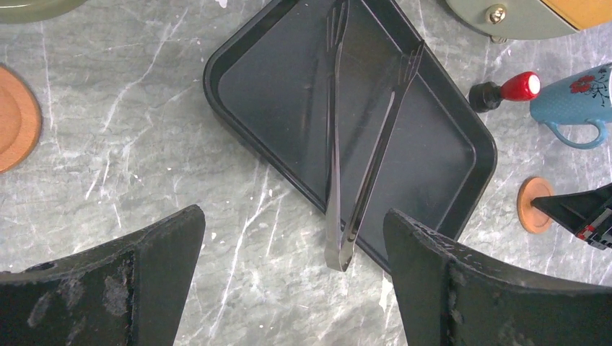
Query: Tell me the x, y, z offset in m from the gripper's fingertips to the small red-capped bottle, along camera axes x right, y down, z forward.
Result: (0.270, -0.123, 0.231)
